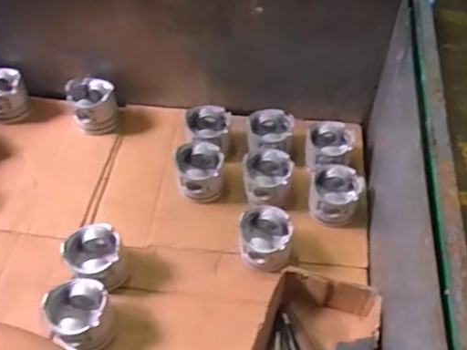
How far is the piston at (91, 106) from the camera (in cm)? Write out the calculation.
Opposite edges: (90, 77), (90, 134)
Actual size ≈ 12.2 cm
Size in pixels = 134 - 77 = 57 px
Focal length ≈ 510 px
Distance = focal length · actual size / size in pixels = 510 · 12.2 / 57 = 109.2 cm
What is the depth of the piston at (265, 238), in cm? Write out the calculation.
Opposite edges: (265, 205), (265, 271)
Actual size ≈ 12.2 cm
Size in pixels = 271 - 205 = 66 px
Distance = focal length · actual size / size in pixels = 510 · 12.2 / 66 = 94.3 cm
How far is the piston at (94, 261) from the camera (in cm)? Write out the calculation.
Opposite edges: (108, 224), (108, 291)
Actual size ≈ 11.4 cm
Size in pixels = 291 - 224 = 67 px
Distance = focal length · actual size / size in pixels = 510 · 11.4 / 67 = 86.8 cm
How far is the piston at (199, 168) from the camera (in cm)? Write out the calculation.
Opposite edges: (199, 141), (199, 202)
Actual size ≈ 12.5 cm
Size in pixels = 202 - 141 = 61 px
Distance = focal length · actual size / size in pixels = 510 · 12.5 / 61 = 104.5 cm
